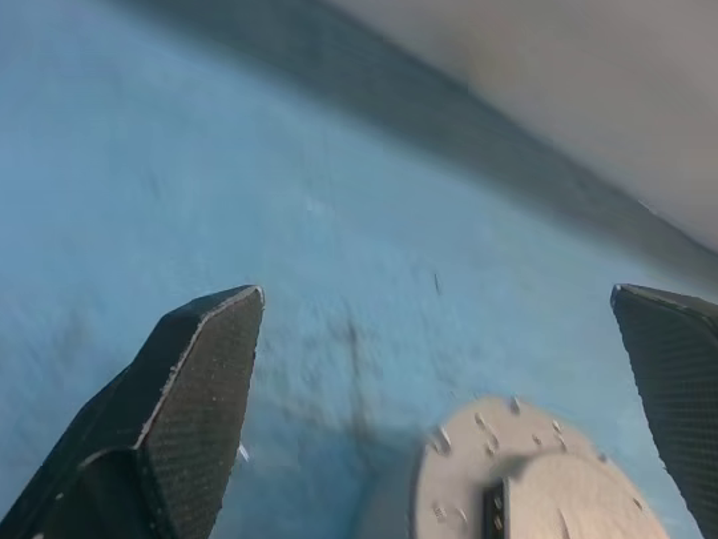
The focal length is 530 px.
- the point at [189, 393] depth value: 7.2 cm.
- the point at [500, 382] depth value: 24.1 cm.
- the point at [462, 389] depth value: 22.5 cm.
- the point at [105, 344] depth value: 16.0 cm.
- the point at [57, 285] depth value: 16.7 cm.
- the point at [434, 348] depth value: 23.5 cm.
